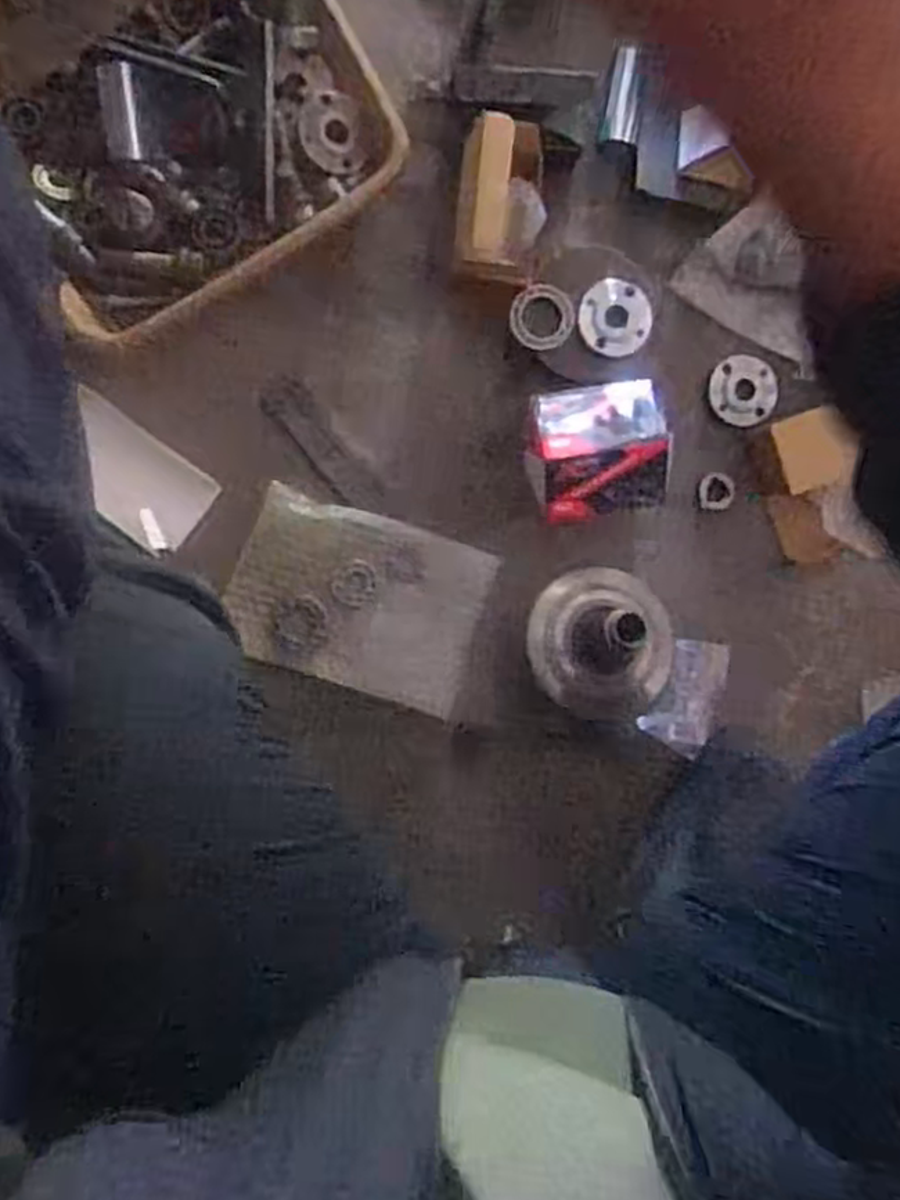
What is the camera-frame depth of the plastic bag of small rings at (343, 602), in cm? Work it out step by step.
Opposite edges: (236, 562), (474, 639)
Actual size across the view ≈ 18.9 cm
Apparent size = √((474 - 236)² + (639 - 562)²) = 250 px
Focal length ≈ 970 px
Depth = focal length · actual size / apparent size = 970 · 18.9 / 250 = 73.3 cm
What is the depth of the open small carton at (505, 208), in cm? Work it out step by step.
Opposite edges: (506, 113), (491, 282)
Actual size across the view ≈ 11.6 cm
Apparent size = √((506 - 491)² + (282 - 113)²) = 170 px
Depth = focal length · actual size / apparent size = 970 · 11.6 / 170 = 66.2 cm
